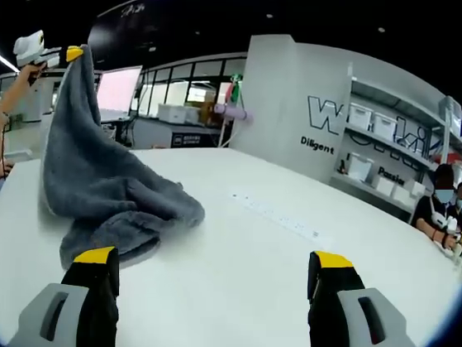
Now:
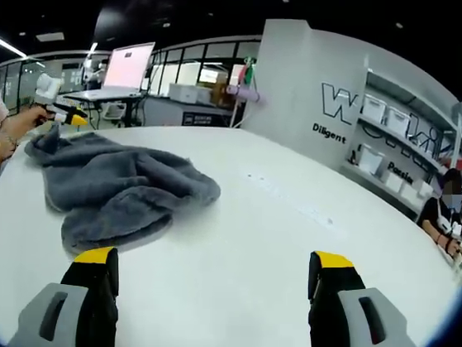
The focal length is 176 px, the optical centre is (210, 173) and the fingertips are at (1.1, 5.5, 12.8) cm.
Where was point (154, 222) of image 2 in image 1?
[143, 243]
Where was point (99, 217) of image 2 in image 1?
[93, 239]
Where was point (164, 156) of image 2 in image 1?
[151, 180]
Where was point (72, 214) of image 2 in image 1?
[68, 236]
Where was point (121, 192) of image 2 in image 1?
[112, 217]
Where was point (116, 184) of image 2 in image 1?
[107, 205]
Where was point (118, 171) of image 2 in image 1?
[109, 195]
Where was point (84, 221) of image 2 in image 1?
[80, 243]
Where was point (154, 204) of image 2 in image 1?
[143, 227]
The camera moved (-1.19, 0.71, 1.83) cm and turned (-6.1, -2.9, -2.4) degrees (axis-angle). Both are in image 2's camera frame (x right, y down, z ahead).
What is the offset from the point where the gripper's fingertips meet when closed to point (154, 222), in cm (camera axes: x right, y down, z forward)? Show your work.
Match in image 1: (143, 243)
Lens distortion: too large to triangulate
Estimated depth ~ 22.2 cm
Right of the camera ~ -7.5 cm
Down from the camera ~ 6.7 cm
From the fingertips = (right, down, depth) - fingertips = (-7.5, 6.7, 22.2) - (1.1, 5.5, 12.8) = (-8.6, 1.2, 9.4) cm
Between the fingers? no
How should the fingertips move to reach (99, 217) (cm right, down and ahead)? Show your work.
Match in image 1: (93, 239)
Lens distortion: too large to triangulate
Estimated depth ~ 17.4 cm
Right of the camera ~ -13.2 cm
Down from the camera ~ 5.3 cm
From the fingertips = (right, down, depth) - fingertips = (-13.2, 5.3, 17.4) - (1.1, 5.5, 12.8) = (-14.3, -0.2, 4.6) cm
Between the fingers? no
